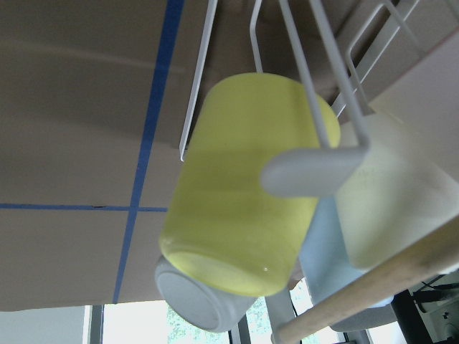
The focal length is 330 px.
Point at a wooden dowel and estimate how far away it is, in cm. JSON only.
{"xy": [434, 254], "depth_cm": 11.1}
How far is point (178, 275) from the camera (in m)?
0.169
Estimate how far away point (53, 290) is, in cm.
56.6
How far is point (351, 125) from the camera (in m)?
0.190
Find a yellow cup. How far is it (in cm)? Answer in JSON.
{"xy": [232, 236], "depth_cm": 11.6}
